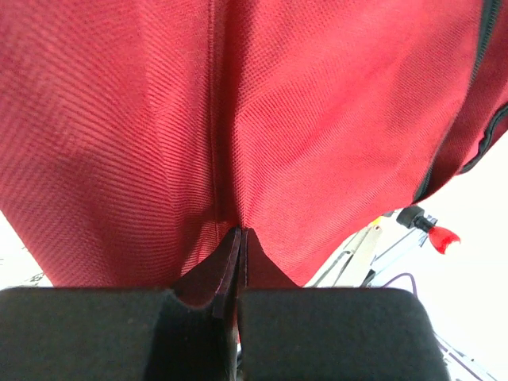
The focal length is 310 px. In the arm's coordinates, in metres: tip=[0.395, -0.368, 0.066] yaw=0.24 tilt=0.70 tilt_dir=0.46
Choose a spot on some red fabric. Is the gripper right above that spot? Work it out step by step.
Red fabric: at (164, 123)
Going straight down, the gripper lands at: (242, 233)
Offset right in the picture ≈ -0.025 m
Offset up in the picture ≈ 0.067 m
Picture right, in the arm's axes = (cos(yaw), sin(yaw)) = (cos(0.24), sin(0.24)) = (0.971, 0.238)
Picture up, in the arm's axes = (-sin(yaw), cos(yaw)) = (-0.238, 0.971)
Move = offset right × picture right + offset up × picture up = -0.025 × (0.971, 0.238) + 0.067 × (-0.238, 0.971) = (-0.040, 0.059) m
Target = tip + move = (0.395, -0.368) + (-0.040, 0.059) = (0.355, -0.309) m
Distance to move = √((-0.040)² + 0.059²) = 0.071 m
Lined up (within 0.02 m)? 0.071 ≥ 0.02, so no
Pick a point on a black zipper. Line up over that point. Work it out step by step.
Black zipper: at (489, 21)
Going straight down, the gripper lands at: (242, 233)
Offset right in the picture ≈ 0.143 m
Offset up in the picture ≈ 0.074 m
Picture right, in the arm's axes = (cos(yaw), sin(yaw)) = (cos(0.24), sin(0.24)) = (0.971, 0.238)
Picture up, in the arm's axes = (-sin(yaw), cos(yaw)) = (-0.238, 0.971)
Move = offset right × picture right + offset up × picture up = 0.143 × (0.971, 0.238) + 0.074 × (-0.238, 0.971) = (0.121, 0.106) m
Target = tip + move = (0.395, -0.368) + (0.121, 0.106) = (0.516, -0.262) m
Distance to move = √(0.121² + 0.106²) = 0.161 m
Already lined up (within 0.02 m)? 0.161 ≥ 0.02, so no
